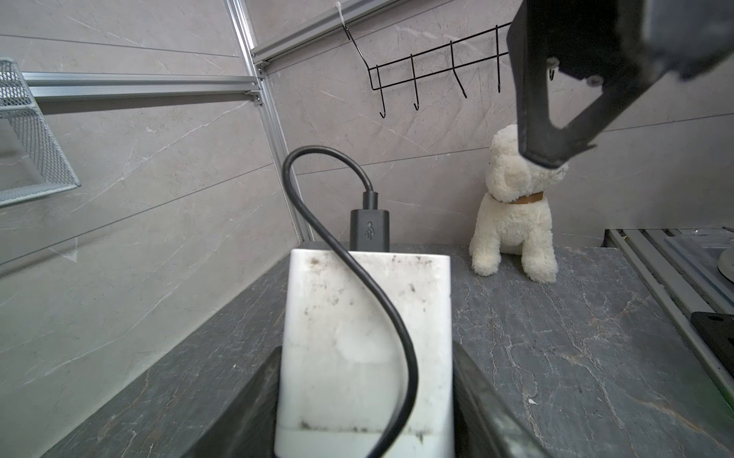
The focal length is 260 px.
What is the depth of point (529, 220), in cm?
40.3
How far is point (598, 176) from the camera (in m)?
0.468
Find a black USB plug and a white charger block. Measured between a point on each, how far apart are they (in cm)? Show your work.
Black USB plug: pixel (371, 220), depth ≈ 10.0 cm
White charger block: pixel (342, 360), depth ≈ 7.6 cm
Gap across the image ≈ 3.9 cm
Depth gap = 10.0 − 7.6 = 2.4 cm
Total distance = √(gap across the image² + depth gap²) = √(3.9² + 2.4²) = 4.6 cm
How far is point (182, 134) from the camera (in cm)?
52.1
